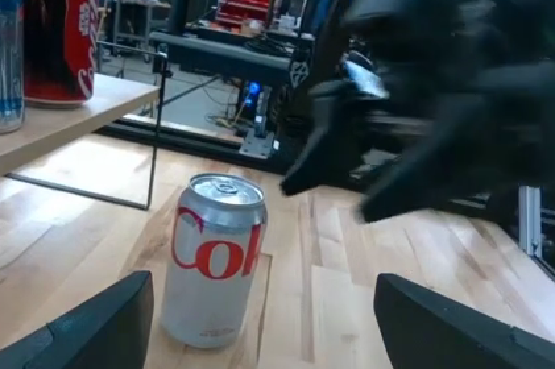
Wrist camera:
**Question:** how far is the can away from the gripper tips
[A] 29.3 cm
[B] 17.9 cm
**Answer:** B

